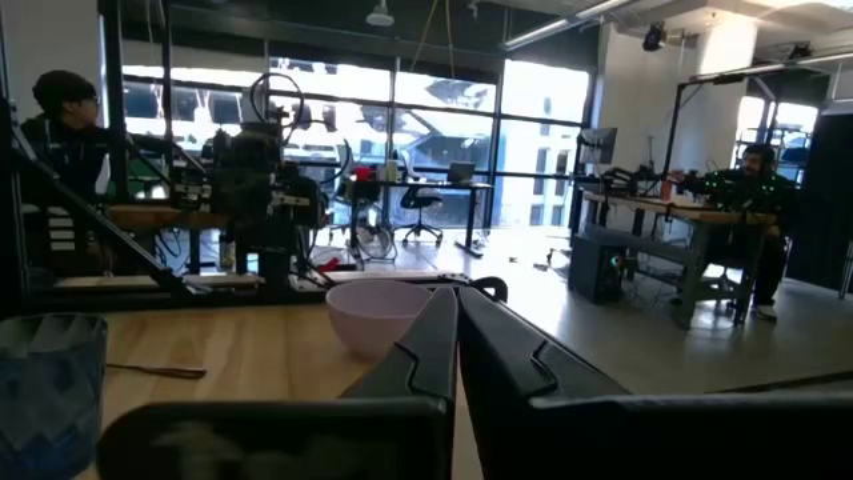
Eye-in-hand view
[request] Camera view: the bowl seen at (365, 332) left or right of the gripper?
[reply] Left
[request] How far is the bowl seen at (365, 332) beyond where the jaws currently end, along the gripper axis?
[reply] 35.9 cm
